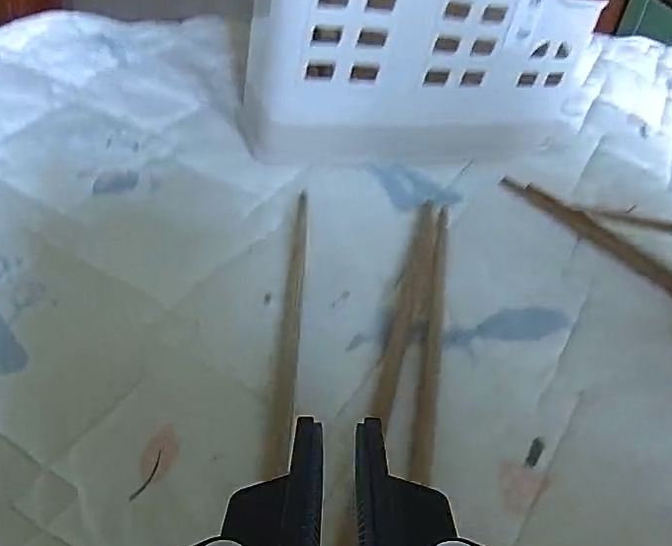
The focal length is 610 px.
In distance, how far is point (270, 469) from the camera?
19.3cm

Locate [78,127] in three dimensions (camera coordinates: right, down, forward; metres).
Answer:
(-0.142, -0.081, 0.308)

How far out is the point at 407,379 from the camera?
228 millimetres

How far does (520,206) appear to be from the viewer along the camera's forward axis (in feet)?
1.057

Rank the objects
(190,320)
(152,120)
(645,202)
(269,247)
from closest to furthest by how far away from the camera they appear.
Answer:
(190,320) → (269,247) → (152,120) → (645,202)

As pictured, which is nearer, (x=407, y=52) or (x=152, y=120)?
(x=407, y=52)

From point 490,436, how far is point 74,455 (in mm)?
149

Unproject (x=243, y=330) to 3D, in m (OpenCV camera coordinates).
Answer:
(-0.036, 0.022, 0.232)

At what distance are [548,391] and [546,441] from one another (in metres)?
0.025

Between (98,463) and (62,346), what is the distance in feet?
0.170

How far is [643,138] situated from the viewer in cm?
41.8

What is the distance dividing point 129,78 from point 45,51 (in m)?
0.074

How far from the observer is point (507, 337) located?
0.252m

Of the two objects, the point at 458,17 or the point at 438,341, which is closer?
the point at 438,341

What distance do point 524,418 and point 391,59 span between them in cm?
17.8

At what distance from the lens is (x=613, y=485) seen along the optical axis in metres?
0.207

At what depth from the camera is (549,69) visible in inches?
12.66

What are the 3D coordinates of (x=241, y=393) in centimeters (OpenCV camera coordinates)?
(-3.4, 4.3, 21.2)

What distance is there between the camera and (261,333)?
23.3cm

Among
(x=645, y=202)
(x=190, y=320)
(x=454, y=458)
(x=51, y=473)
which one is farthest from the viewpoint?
(x=645, y=202)

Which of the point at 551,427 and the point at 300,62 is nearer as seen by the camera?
the point at 551,427

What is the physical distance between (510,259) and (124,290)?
17.9 centimetres

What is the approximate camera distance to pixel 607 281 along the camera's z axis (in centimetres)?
29.1
